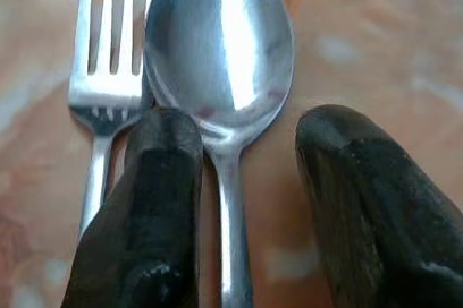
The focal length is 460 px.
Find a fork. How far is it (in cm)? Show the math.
Location: (107, 101)
Endpoints: (69, 95), (148, 88)
Size in pixels = sqrt((148 - 69)**2 + (95 - 88)**2) = 79 px
True size ~ 2.1 cm
Distance = focal length * true size / size in pixels = 460 * 2.1 / 79 = 12.2 cm
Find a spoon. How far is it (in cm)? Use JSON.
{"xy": [218, 42], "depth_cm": 12.2}
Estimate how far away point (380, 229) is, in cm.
6.2
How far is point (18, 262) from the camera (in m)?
0.099
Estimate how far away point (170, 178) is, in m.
0.072
